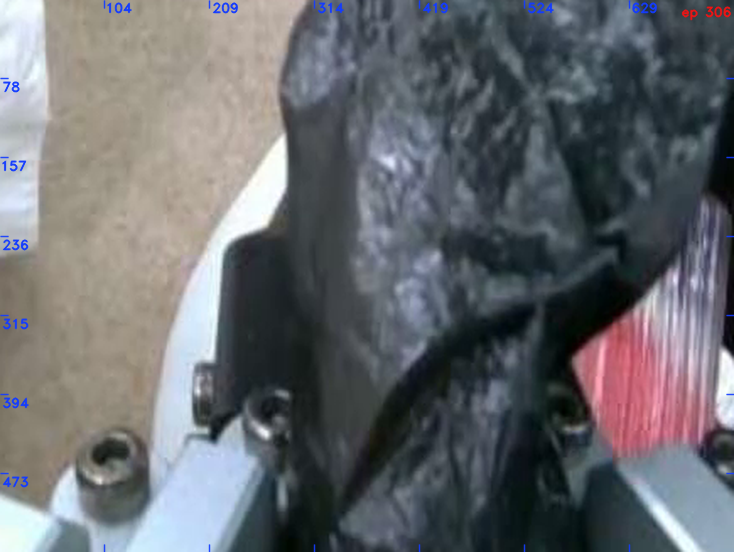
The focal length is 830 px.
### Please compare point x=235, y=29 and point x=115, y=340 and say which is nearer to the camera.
point x=115, y=340

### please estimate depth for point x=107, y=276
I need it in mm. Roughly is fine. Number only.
589

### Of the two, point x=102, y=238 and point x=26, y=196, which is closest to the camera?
point x=26, y=196

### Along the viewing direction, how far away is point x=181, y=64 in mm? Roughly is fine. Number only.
717

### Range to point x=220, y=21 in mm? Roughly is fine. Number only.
764

